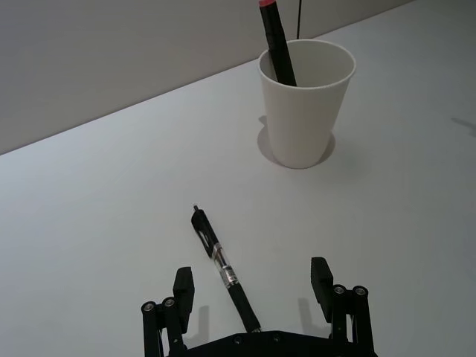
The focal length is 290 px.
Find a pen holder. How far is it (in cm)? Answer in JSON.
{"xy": [306, 105], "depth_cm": 25.8}
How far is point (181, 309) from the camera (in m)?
0.157
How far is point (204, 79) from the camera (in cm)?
46.7
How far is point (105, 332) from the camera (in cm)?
22.8
